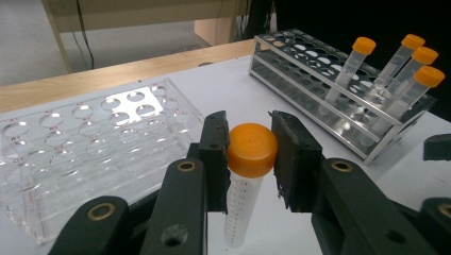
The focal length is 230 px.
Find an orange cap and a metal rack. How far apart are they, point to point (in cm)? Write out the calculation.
Orange cap: pixel (252, 147), depth ≈ 9.0 cm
Metal rack: pixel (296, 63), depth ≈ 32.9 cm
Offset across the image ≈ 13.5 cm
Depth offset = 32.9 − 9.0 = 23.9 cm
Straight-line distance = √(offset across the image² + depth offset²) = √(13.5² + 23.9²) = 27.4 cm
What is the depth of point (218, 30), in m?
1.882
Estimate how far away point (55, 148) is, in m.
0.173
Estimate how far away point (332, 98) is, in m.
0.308
